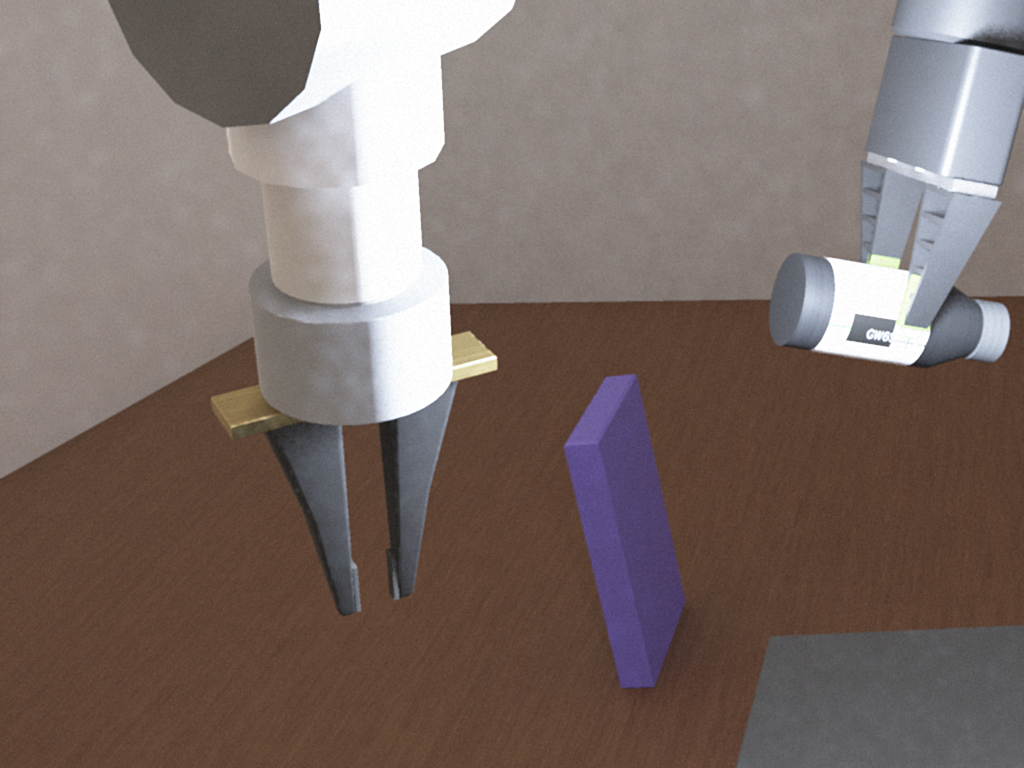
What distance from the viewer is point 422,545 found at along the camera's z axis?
289.2 centimetres

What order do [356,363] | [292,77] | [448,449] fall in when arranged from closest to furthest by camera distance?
[292,77] < [356,363] < [448,449]

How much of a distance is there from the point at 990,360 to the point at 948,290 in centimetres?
6.4

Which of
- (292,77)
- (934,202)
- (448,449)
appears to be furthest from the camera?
(448,449)

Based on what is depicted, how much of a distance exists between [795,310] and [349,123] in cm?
31.2

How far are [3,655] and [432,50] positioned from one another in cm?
261.2

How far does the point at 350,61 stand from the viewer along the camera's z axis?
1.499 feet

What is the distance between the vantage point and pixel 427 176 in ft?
13.786

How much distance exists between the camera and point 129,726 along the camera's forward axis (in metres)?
2.505

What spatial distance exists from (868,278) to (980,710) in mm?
381

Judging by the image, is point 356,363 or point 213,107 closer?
point 213,107

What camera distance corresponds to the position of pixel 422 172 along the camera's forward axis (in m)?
4.206

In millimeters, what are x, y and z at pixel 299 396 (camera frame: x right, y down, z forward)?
(-74, 4, 536)

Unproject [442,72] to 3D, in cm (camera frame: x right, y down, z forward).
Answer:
(-18.2, -81.4, 402.8)

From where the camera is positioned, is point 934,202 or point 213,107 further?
point 934,202

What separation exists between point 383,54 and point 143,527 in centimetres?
295.6

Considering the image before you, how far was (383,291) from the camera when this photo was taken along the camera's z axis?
52.5 centimetres

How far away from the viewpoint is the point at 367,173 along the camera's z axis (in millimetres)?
492

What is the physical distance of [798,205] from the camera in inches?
141.75

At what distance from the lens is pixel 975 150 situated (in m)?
0.685

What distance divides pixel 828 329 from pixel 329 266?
29.8 cm

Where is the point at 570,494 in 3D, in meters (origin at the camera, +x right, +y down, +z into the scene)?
(0.112, 0.212, 2.953)

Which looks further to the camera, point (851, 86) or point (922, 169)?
point (851, 86)
